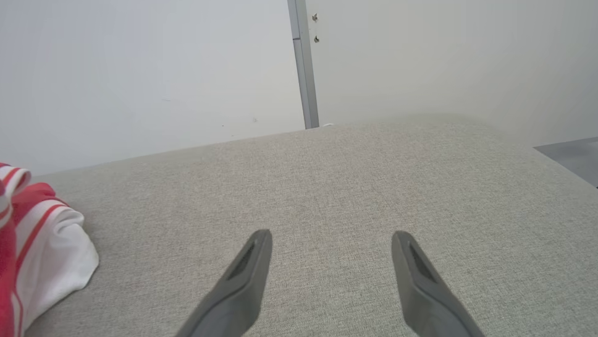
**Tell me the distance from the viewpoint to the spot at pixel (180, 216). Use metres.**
Around 0.274 m.

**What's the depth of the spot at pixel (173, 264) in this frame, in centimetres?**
About 22.7 cm.

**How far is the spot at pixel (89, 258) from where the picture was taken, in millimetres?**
Its depth is about 236 mm.

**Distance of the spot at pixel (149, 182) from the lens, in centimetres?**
Approximately 33.8 cm.

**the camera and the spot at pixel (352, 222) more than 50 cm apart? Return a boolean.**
False

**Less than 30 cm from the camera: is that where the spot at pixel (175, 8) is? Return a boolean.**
False

